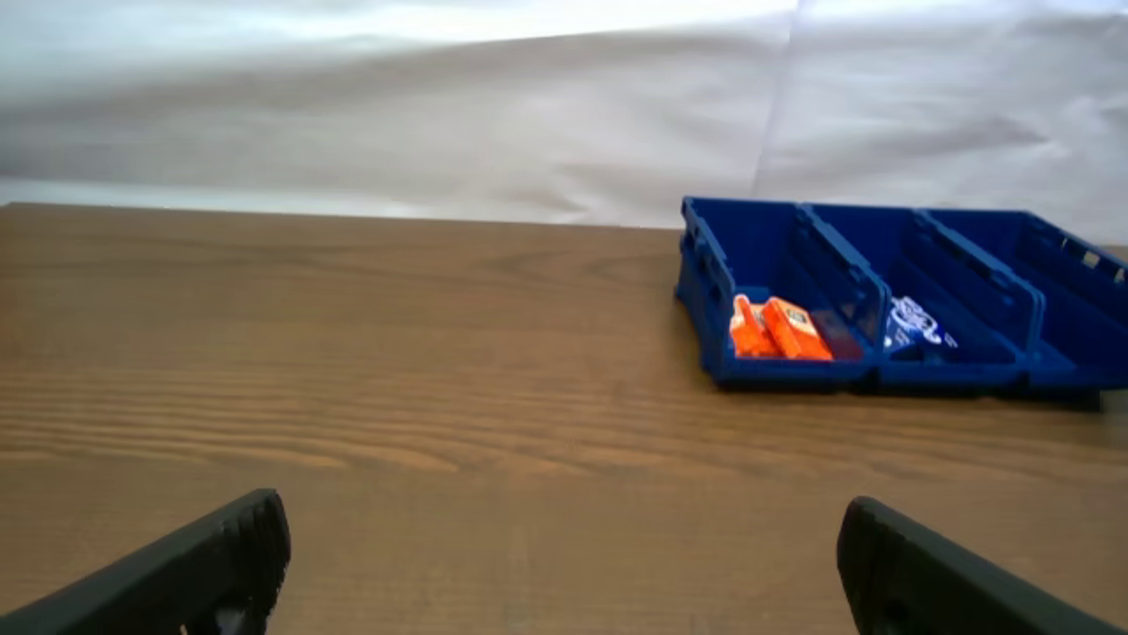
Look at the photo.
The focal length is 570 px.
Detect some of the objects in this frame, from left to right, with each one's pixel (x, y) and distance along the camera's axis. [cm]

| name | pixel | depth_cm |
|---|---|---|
| orange packet | [749, 334] | 39.0 |
| blue plastic bin | [758, 249] | 47.2 |
| orange packet | [790, 327] | 38.7 |
| blue and white packet | [908, 327] | 39.2 |
| blue plastic bin | [991, 314] | 37.9 |
| blue plastic bin | [1081, 341] | 40.2 |

